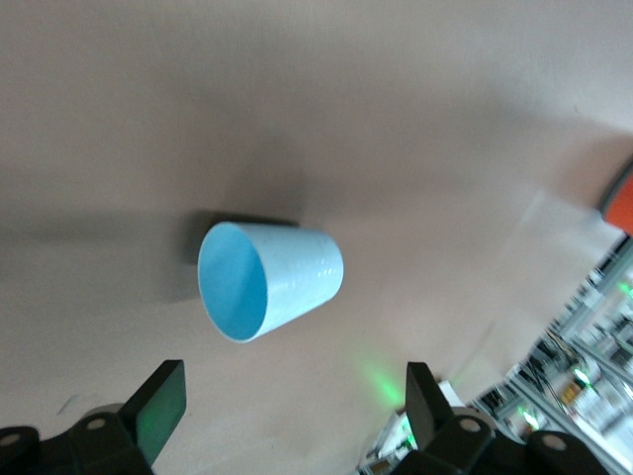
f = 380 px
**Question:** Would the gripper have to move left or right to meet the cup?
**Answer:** Left.

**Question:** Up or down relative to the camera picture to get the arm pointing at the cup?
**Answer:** Up.

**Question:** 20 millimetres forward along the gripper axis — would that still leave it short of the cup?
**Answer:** Yes.

